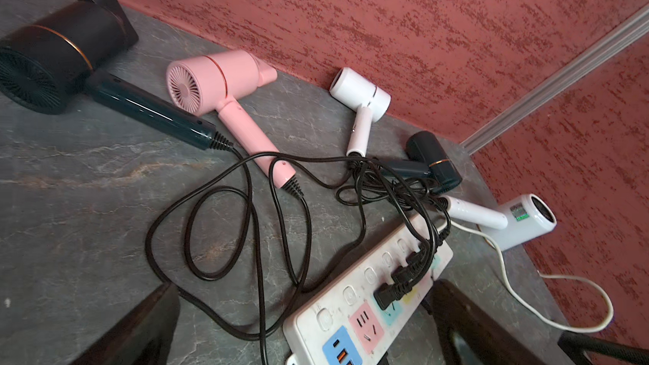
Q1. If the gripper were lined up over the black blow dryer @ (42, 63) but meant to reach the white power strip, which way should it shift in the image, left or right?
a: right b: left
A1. a

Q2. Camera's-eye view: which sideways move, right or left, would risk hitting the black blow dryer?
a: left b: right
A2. a

